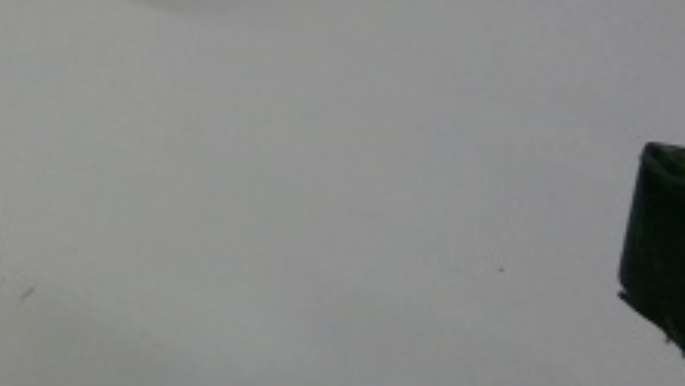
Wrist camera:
Query: How much farther from the viewer is the point at (560,7) than the point at (535,264) (cm)? Number only.
Result: 10.6
Query: closest to cam between the point at (365,375) and the point at (624,60)?
Result: point at (365,375)
Query: Estimate the distance between the camera and the point at (229,350). Measure in cm. Number only.
Result: 18.7
Query: How far away from the viewer does the point at (134,233) sit (cm)? Number only.
Result: 20.8
Query: Tell me if the point at (424,13) is beyond 15 cm from the camera. True or false?
Result: True.
Query: What's the straight distance from the point at (624,60) over to the point at (535,264) (cm)? Number only.
Result: 13.0
